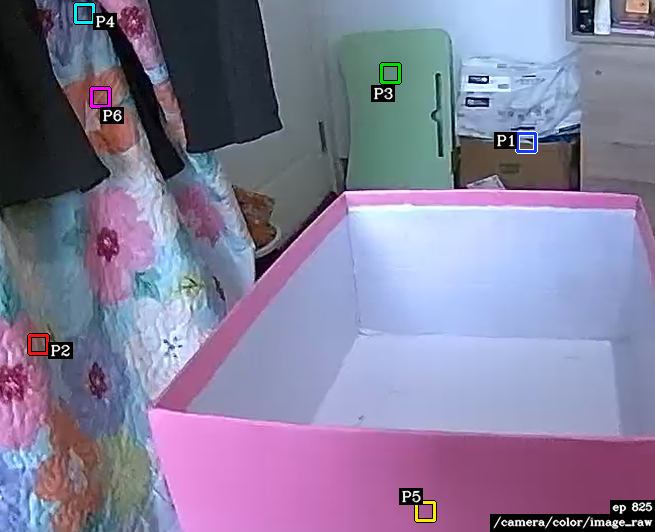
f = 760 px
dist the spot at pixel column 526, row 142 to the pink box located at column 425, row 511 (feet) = 7
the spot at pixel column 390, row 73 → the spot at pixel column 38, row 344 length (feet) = 6
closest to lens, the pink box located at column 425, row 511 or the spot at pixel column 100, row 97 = pink box located at column 425, row 511
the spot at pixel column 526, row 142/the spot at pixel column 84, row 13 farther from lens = spot at pixel column 526, row 142
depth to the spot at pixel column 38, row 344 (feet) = 3
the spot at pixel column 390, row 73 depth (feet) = 8
